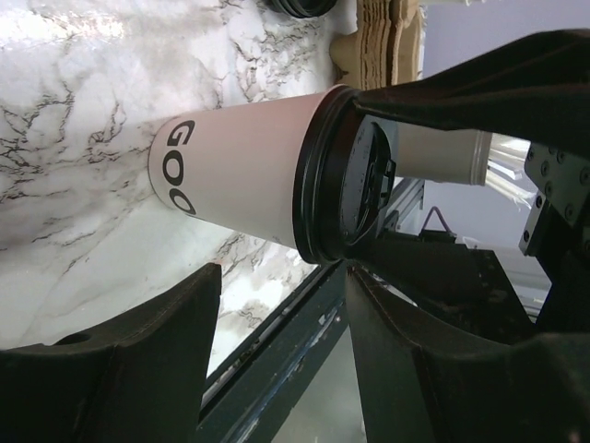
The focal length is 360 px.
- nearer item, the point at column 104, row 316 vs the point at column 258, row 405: The point at column 104, row 316
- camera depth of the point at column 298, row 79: 33.7 centimeters
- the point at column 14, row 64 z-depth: 14.9 centimeters
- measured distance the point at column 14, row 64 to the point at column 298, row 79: 23.3 centimeters
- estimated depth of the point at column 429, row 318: 9.0 centimeters
